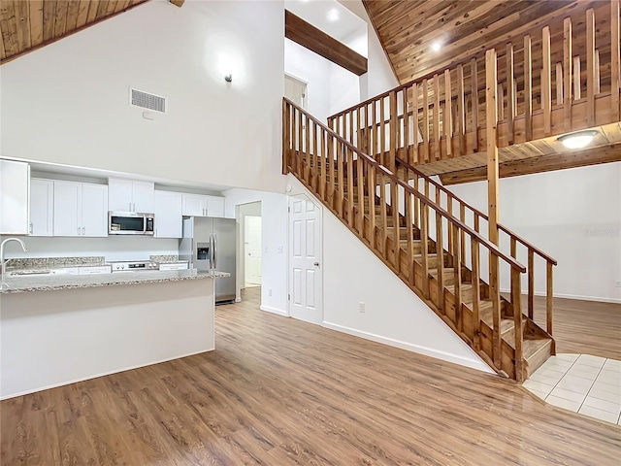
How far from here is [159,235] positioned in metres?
6.22

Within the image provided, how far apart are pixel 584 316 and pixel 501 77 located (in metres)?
4.16

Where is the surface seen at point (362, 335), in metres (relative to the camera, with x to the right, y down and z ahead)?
(0.66, 1.31, 4.12)

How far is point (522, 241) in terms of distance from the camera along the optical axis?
386 cm

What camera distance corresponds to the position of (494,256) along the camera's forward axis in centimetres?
296

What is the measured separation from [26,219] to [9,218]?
153 millimetres

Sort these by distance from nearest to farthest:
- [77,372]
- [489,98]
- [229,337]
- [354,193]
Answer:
[77,372] < [489,98] < [229,337] < [354,193]

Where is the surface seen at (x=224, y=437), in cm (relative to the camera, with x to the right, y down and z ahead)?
(-55, 130, 205)

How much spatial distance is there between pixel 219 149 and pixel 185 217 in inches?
96.6

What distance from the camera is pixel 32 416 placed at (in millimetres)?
2305

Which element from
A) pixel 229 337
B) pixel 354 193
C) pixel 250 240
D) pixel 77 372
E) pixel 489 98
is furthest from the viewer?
pixel 250 240

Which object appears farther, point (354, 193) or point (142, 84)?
point (354, 193)

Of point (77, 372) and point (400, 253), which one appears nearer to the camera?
point (77, 372)

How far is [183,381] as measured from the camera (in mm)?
2893

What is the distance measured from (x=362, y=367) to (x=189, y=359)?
1.82 metres

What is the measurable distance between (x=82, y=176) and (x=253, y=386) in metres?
4.84

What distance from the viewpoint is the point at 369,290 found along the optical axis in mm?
4070

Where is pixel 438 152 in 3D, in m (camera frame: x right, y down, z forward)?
(1.60, -1.00, 4.04)

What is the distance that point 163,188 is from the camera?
21.4 ft

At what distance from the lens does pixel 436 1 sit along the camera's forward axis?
5.81 m

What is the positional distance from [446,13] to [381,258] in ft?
16.4

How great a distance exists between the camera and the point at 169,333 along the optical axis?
348 cm
